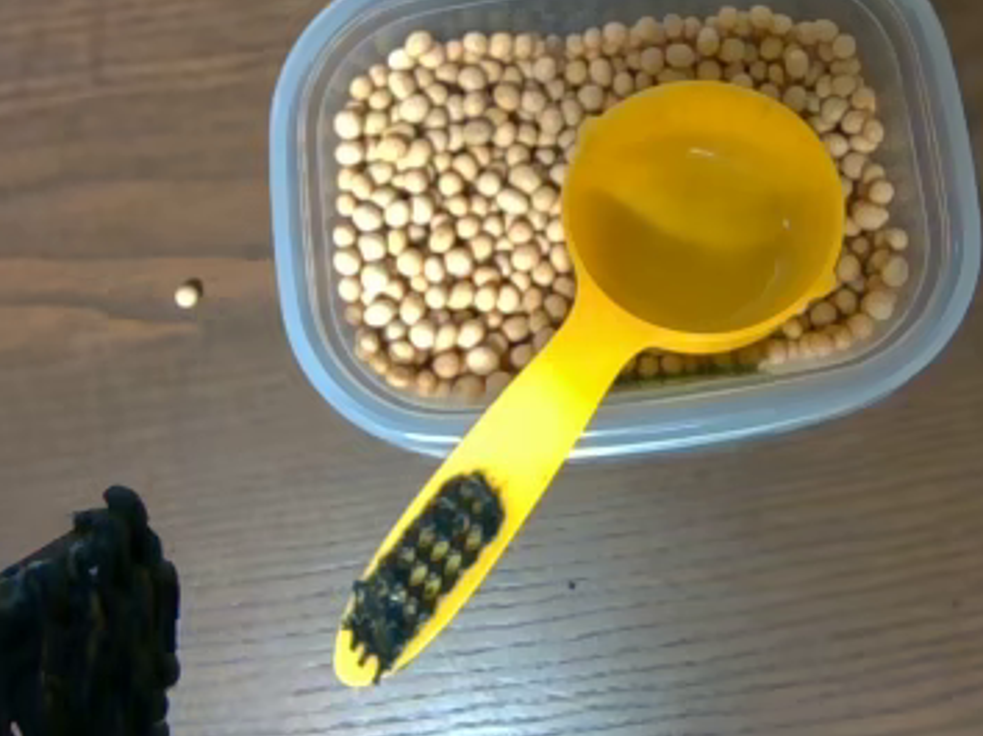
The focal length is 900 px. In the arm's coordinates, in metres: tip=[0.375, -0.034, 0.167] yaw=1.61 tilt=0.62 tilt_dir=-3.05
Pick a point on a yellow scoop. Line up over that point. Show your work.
Yellow scoop: pixel (681, 226)
Spot straight below the gripper: (610, 469)
Error right in the picture ≈ 0.018 m
Error up in the picture ≈ 0.060 m
Picture right, in the arm's axes = (cos(yaw), sin(yaw)) = (cos(1.61), sin(1.61)) = (-0.039, 0.999)
Picture up, in the arm's axes = (-sin(yaw), cos(yaw)) = (-0.999, -0.039)
Move = error right · picture right + error up · picture up = 0.018 · (-0.039, 0.999) + 0.060 · (-0.999, -0.039) = (-0.061, 0.016) m
New position = tip + move = (0.375, -0.034) + (-0.061, 0.016) = (0.314, -0.018) m
Distance to move = √((-0.061)² + 0.016²) = 0.063 m
Lined up to begin with (within 0.02 m)? 0.063 ≥ 0.02, so no
